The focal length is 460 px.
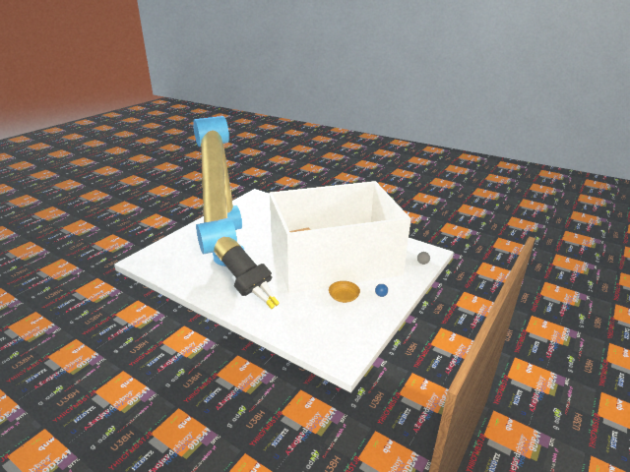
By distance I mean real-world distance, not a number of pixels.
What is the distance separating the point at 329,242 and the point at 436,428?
3.086 feet

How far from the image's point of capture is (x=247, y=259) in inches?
48.40

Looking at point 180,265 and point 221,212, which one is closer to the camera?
point 221,212

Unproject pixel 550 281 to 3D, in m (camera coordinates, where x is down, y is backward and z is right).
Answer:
(0.264, -2.656, 1.361)

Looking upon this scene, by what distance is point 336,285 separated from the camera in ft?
4.88

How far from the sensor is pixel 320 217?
1711mm

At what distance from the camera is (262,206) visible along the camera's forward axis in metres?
2.01

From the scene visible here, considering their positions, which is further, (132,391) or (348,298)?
(132,391)

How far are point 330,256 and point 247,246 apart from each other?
1.336 ft

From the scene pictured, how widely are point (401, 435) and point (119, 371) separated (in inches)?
48.95

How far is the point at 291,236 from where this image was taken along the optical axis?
137.3 cm

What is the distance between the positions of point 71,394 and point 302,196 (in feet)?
4.28

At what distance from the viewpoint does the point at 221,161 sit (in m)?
1.40

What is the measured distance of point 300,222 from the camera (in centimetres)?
169.9

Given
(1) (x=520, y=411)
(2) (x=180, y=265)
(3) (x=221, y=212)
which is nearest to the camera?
(3) (x=221, y=212)

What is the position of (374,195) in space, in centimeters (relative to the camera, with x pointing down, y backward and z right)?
(-15.2, -170.9, 22.1)

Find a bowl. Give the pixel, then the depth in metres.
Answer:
(344,291), 1.483 metres

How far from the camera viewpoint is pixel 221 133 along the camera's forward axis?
4.790 ft
